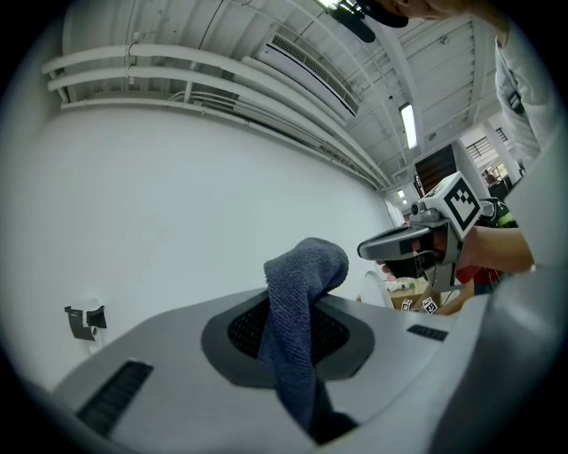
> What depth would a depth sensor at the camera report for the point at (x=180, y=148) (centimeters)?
approximately 70.1 cm
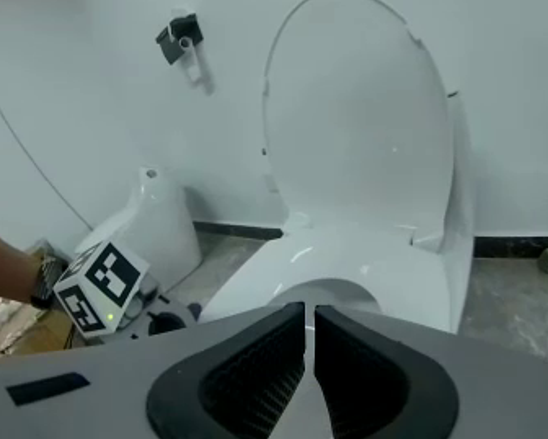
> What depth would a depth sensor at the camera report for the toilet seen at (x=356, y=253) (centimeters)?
approximately 38.4 cm
